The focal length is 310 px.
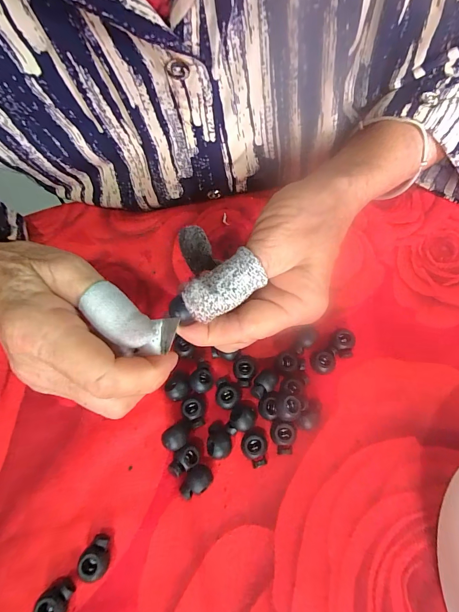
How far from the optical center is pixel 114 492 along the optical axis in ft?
0.593

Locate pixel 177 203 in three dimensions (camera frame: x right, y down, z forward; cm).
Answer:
(-4.3, -8.3, 25.7)

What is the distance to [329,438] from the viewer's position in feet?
0.623

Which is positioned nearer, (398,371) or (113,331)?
(113,331)

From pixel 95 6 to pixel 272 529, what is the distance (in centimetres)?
26.5

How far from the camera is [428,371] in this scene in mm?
203

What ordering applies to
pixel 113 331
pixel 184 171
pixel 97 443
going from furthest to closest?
pixel 184 171 > pixel 97 443 > pixel 113 331

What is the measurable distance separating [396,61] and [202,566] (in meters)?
0.329

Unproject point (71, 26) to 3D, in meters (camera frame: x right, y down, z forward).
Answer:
(-0.077, -0.136, 0.156)

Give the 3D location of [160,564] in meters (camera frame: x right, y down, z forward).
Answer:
(-0.036, 0.137, 0.164)

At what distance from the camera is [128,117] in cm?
19.9

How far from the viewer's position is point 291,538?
0.558 ft

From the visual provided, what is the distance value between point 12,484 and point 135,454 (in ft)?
0.241

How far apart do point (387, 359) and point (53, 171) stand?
27.3cm

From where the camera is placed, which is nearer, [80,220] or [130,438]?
[130,438]

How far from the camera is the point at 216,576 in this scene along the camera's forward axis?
0.163 meters

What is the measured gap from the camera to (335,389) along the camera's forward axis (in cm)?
20.3

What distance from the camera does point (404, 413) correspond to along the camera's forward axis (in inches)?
7.57

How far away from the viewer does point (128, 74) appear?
0.575ft

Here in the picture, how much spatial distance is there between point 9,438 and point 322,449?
0.636 ft

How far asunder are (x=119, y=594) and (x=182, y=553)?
0.122 ft

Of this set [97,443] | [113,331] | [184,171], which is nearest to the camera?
[113,331]
